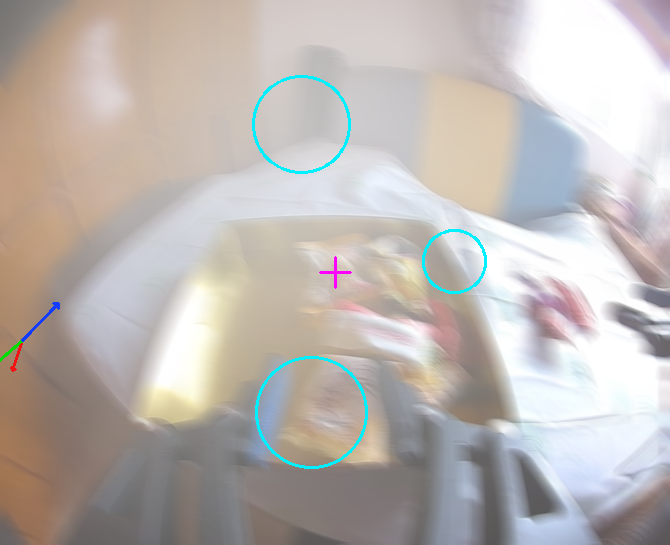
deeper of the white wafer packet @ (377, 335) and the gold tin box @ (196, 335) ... gold tin box
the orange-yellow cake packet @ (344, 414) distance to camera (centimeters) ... 17
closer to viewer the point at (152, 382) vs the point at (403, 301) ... point at (152, 382)
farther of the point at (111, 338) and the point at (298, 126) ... point at (298, 126)
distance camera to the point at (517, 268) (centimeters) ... 32
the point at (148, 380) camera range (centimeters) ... 16
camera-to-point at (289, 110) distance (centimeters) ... 114
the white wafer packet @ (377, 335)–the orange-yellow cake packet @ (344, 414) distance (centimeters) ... 7
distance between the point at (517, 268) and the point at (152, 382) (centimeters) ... 48
